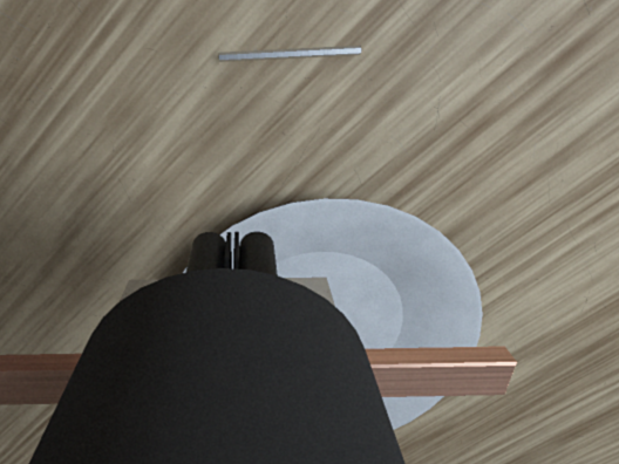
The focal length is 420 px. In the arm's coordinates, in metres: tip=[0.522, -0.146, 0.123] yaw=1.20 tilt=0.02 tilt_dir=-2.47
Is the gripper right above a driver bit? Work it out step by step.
Driver bit: at (290, 53)
Spot straight below the gripper: (242, 163)
Offset right in the image ~ 0.026 m
Offset up in the image ~ 0.058 m
Image right, in the arm's axes = (cos(yaw), sin(yaw)) = (cos(1.20), sin(1.20)) = (0.362, 0.932)
Image up, in the arm's axes = (-sin(yaw), cos(yaw)) = (-0.932, 0.362)
Move = offset right * image right + offset up * image up = 0.026 * (0.362, 0.932) + 0.058 * (-0.932, 0.362) = (-0.045, 0.045) m
Target = tip + move = (0.522, -0.146) + (-0.045, 0.045) = (0.477, -0.101) m
Length of the move = sqrt((-0.045)**2 + 0.045**2) = 0.064 m
Lined up (within 0.02 m)? 0.064 >= 0.02, so no
